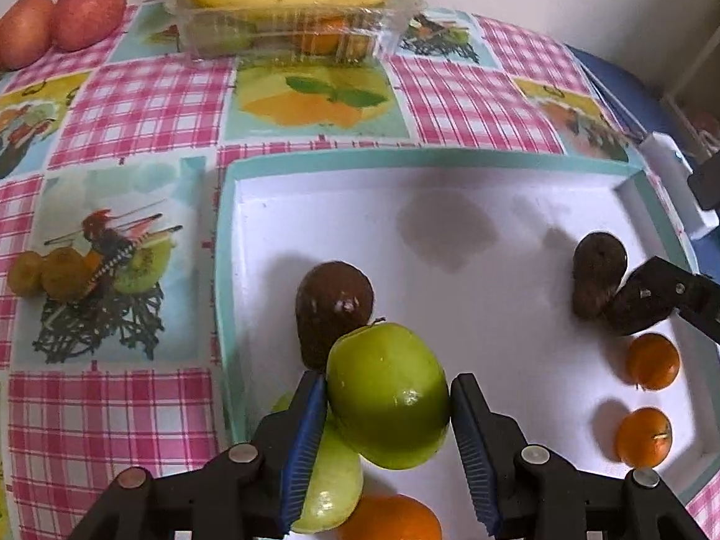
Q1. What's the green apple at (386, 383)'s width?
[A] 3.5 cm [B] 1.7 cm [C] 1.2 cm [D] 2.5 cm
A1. [A] 3.5 cm

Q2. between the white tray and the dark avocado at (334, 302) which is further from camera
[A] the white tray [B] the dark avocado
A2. [A] the white tray

